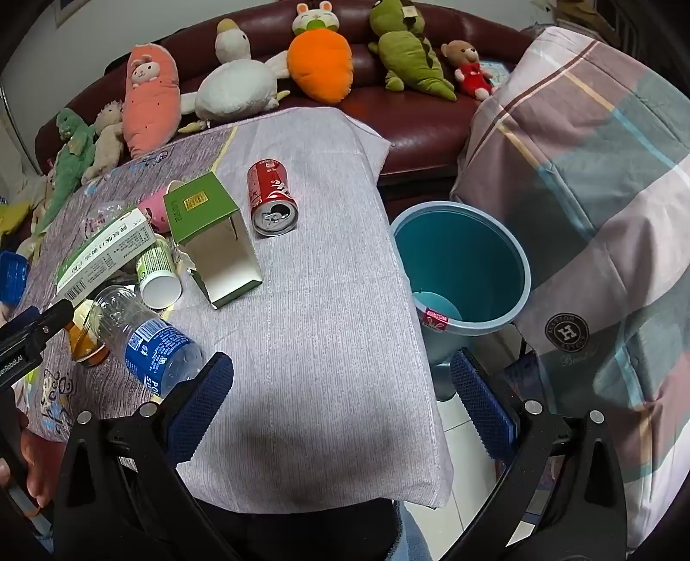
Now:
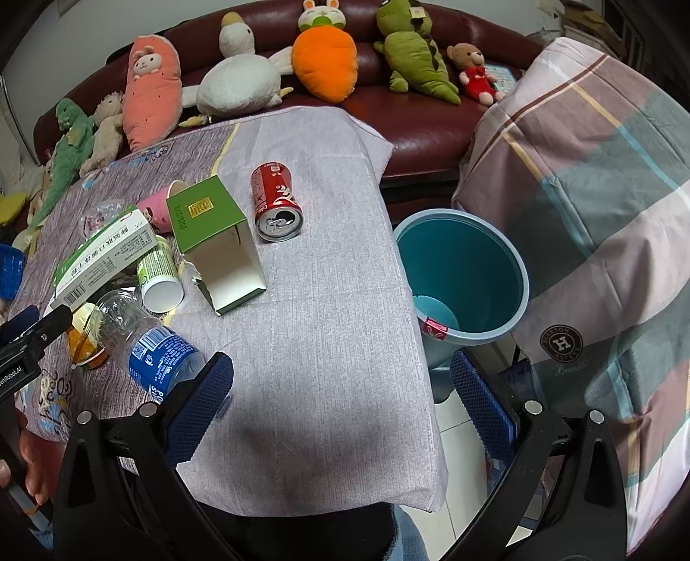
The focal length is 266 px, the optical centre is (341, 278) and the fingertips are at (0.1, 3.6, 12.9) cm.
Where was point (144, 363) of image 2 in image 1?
[139, 354]
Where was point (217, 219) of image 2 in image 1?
[212, 211]
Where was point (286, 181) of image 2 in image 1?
[281, 177]
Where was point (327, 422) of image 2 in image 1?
[323, 413]
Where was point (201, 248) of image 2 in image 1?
[197, 241]
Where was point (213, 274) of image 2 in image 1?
[210, 269]
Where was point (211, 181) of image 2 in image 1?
[206, 177]
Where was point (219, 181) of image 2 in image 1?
[215, 178]
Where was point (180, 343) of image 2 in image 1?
[175, 334]
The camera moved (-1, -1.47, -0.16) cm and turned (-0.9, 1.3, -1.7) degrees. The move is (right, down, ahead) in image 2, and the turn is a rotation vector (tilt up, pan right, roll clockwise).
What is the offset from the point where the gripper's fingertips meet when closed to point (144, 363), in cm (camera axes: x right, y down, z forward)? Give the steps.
In image 1: (139, 354)
Lens distortion: too large to triangulate
Estimated depth ~ 16.3 cm
Right of the camera ~ -15.9 cm
Down from the camera ~ 6.9 cm
Offset = (right, down, depth) - fingertips = (-15.9, 6.9, 16.3) - (0.1, 3.6, 12.9) = (-16.0, 3.3, 3.4) cm
Would the fingertips close on that exact spot? no
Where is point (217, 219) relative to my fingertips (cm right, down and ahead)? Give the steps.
In image 1: (212, 211)
Lens distortion: too large to triangulate
Estimated depth ~ 19.4 cm
Right of the camera ~ -9.9 cm
Down from the camera ~ -4.8 cm
Offset = (right, down, depth) - fingertips = (-9.9, -4.8, 19.4) - (0.1, 3.6, 12.9) = (-10.0, -8.4, 6.5) cm
Would the fingertips close on that exact spot? no
